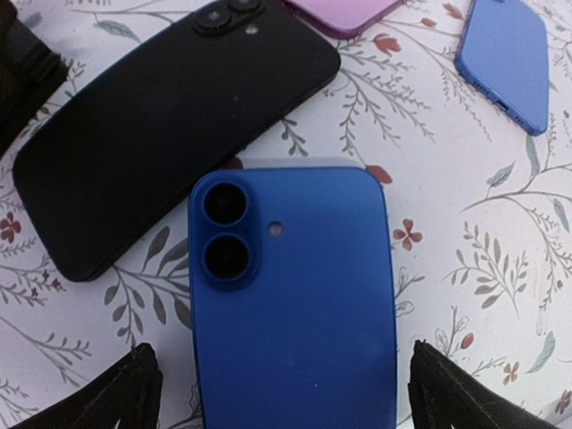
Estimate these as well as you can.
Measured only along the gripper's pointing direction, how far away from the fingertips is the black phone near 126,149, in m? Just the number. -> 0.041
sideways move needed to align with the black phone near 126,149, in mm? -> left: 60
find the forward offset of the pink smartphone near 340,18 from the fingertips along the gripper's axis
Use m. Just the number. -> 0.092
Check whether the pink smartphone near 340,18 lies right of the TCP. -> Yes.
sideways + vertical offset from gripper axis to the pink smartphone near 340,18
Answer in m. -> right: 0.027, up: 0.117
